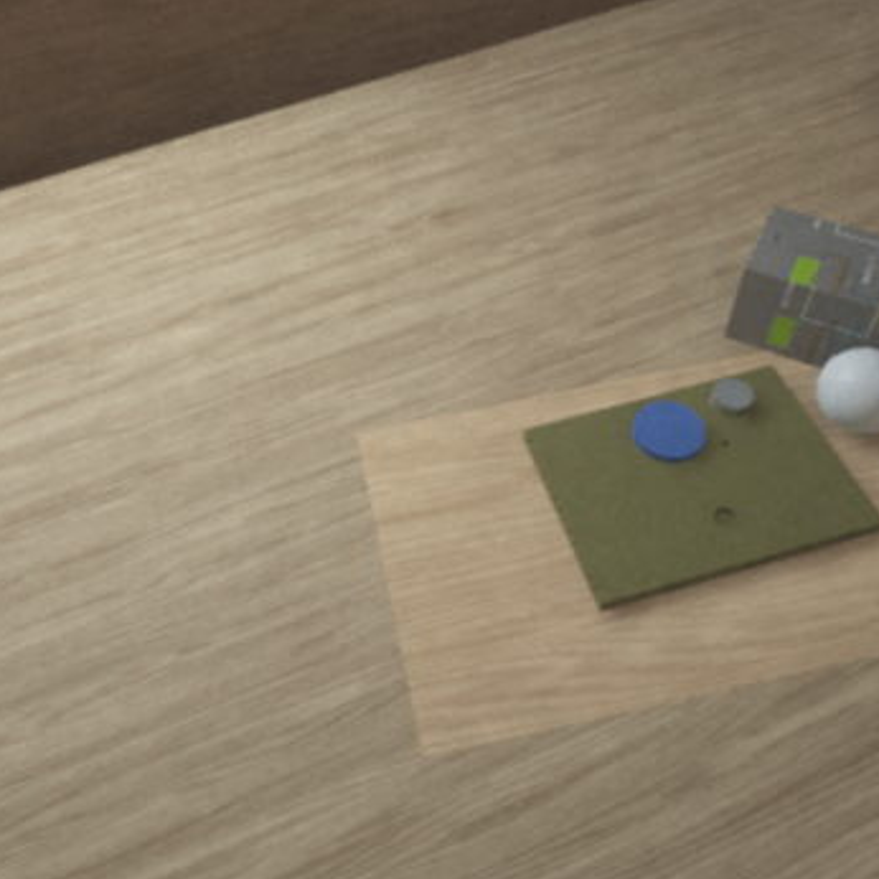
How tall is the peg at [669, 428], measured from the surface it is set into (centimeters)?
0.7

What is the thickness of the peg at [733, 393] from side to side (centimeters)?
2.6

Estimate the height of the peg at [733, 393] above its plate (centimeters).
1.1

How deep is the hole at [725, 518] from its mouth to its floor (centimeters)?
0.5

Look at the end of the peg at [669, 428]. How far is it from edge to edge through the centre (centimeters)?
4.7

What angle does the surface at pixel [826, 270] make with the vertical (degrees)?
90

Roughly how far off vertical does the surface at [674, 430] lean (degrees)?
90

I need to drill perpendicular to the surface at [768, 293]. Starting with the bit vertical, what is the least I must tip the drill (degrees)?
90

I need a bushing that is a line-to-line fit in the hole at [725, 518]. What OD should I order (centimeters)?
1.5

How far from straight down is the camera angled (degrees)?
36

